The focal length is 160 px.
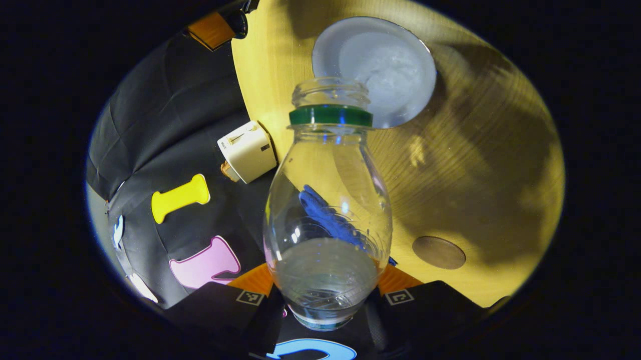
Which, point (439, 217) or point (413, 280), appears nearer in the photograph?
point (413, 280)

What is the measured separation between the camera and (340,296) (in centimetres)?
6.3

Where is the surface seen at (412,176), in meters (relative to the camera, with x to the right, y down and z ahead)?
(0.098, -0.007, 0.151)

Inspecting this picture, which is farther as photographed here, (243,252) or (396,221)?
(243,252)

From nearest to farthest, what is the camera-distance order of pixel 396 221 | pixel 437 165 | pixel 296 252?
1. pixel 296 252
2. pixel 437 165
3. pixel 396 221

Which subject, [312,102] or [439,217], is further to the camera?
[439,217]

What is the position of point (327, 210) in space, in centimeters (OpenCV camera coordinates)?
(0.3, 1.4, 6.6)

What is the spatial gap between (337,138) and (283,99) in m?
0.27

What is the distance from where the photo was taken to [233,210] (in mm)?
484

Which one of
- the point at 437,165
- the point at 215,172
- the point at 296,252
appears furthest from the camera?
the point at 215,172

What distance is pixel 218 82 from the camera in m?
0.47

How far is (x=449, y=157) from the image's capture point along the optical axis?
0.337 feet

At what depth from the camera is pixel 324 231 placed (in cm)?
6.6

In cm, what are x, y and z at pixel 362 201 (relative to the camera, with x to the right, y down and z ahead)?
(1.8, 1.0, 6.9)

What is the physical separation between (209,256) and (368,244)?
52.8cm

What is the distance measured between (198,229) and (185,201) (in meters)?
0.14

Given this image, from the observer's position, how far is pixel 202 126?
56.4cm

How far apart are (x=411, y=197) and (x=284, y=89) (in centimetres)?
28.4

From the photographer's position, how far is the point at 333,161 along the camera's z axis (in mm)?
69

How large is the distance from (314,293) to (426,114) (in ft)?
0.53

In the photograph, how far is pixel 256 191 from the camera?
54.6 cm

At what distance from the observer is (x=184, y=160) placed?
517mm

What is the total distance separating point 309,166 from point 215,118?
79.6 centimetres
